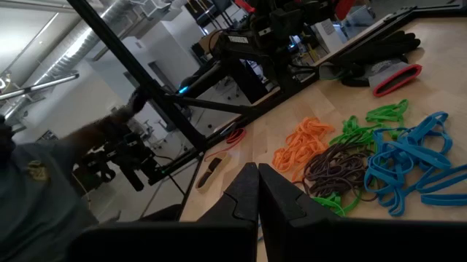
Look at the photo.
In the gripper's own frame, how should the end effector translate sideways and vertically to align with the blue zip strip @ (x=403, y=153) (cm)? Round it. right by 19, down by 7
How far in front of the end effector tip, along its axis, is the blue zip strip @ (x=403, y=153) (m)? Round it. 0.15
